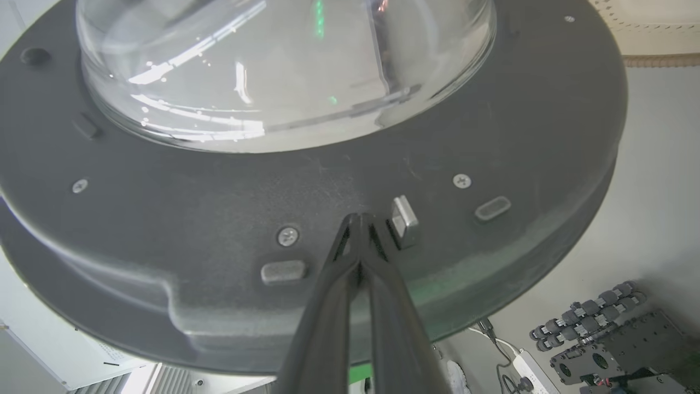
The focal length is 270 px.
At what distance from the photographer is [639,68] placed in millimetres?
295
